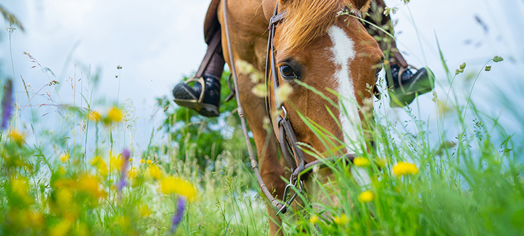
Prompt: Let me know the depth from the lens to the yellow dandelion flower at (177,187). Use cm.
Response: About 42.0 cm from the camera.

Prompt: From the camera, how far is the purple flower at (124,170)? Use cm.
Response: That's 46.9 cm.

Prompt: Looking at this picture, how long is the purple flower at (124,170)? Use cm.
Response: around 5.7 cm

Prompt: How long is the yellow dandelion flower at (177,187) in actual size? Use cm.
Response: It's 4.6 cm long.

